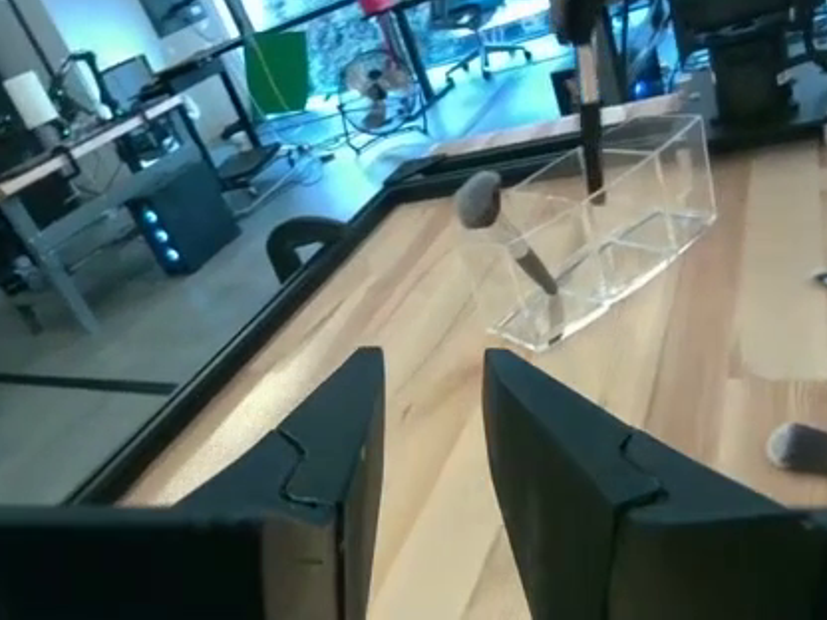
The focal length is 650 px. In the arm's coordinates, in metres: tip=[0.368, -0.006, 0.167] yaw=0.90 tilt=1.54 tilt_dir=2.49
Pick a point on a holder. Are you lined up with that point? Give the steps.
Holder: at (609, 235)
Spot straight below the gripper: below the image
Offset right in the image: about 0.104 m
Offset up in the image: about 0.325 m
Image right, in the arm's axes = (cos(yaw), sin(yaw)) = (cos(0.90), sin(0.90)) = (0.622, 0.783)
Image up, in the arm's axes = (-sin(yaw), cos(yaw)) = (-0.783, 0.622)
Move = offset right * image right + offset up * image up = 0.104 * (0.622, 0.783) + 0.325 * (-0.783, 0.622) = (-0.190, 0.284) m
New position = tip + move = (0.368, -0.006) + (-0.190, 0.284) = (0.178, 0.278) m
Distance to move = sqrt((-0.190)^2 + 0.284^2) = 0.342 m
Lined up (within 0.02 m)? 0.342 >= 0.02, so no
